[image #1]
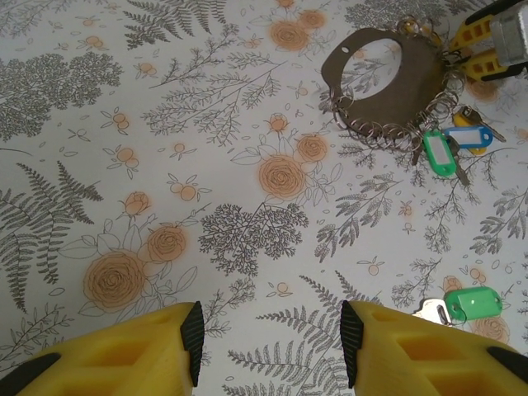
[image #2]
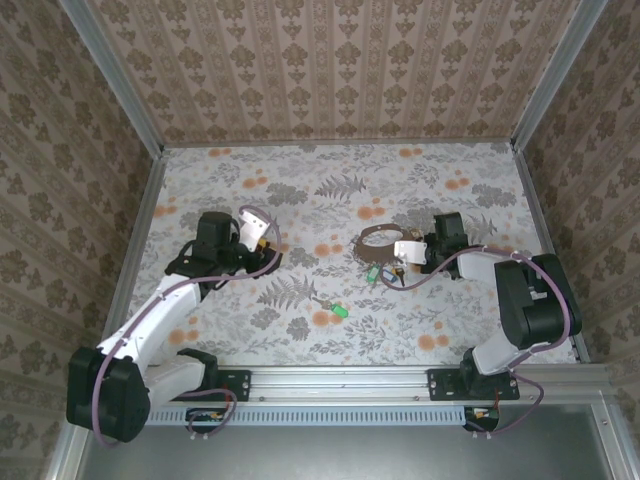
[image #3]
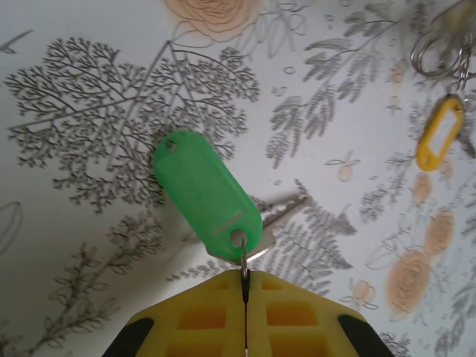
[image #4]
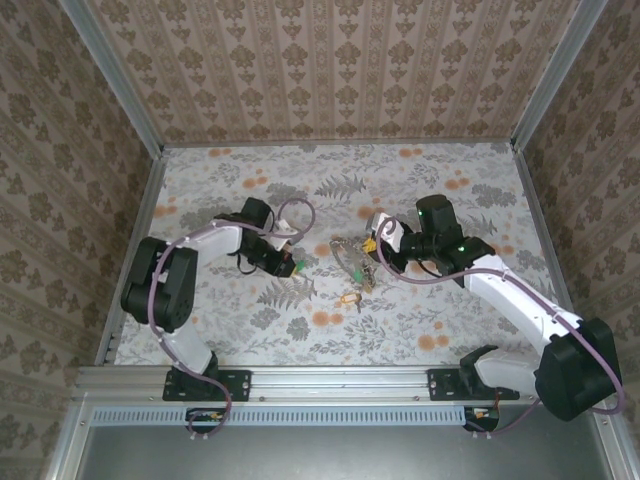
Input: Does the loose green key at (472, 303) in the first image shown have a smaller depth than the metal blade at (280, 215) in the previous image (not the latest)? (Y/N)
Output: N
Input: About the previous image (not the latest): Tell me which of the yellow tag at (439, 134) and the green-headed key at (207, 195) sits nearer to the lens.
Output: the green-headed key
